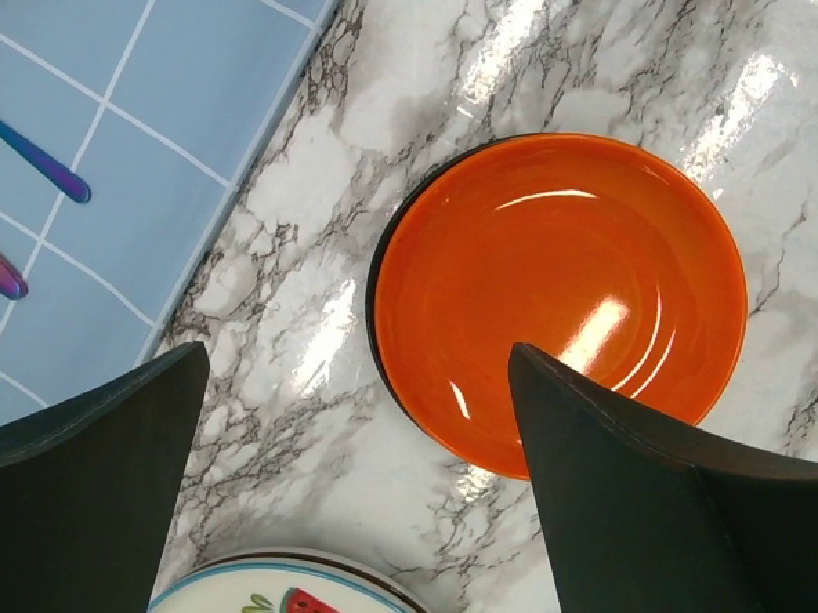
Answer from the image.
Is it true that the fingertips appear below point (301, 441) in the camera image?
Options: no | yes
no

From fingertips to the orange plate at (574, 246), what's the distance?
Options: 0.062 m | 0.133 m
0.133 m

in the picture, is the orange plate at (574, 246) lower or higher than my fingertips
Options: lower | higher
higher

